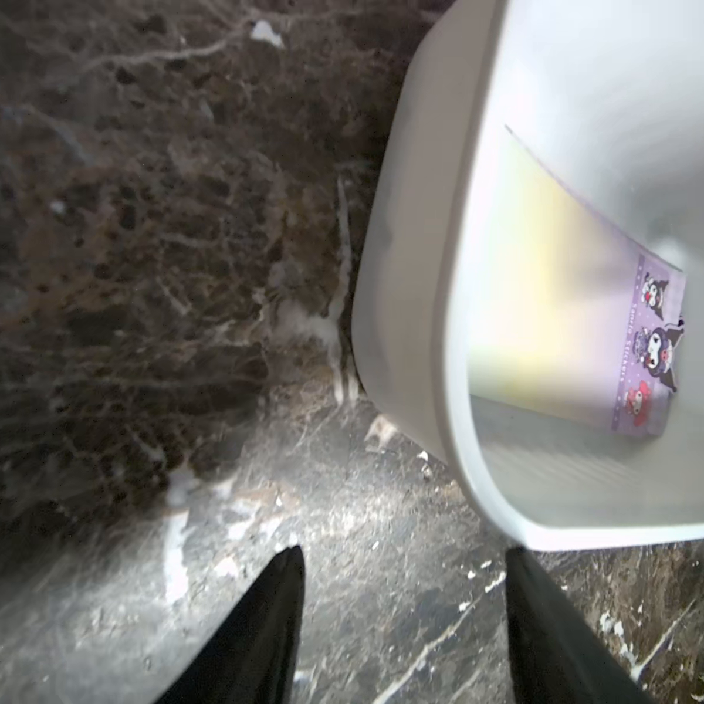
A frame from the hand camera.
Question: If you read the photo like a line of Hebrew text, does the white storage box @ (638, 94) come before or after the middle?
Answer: before

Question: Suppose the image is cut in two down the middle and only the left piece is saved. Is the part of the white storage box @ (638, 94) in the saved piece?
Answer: no

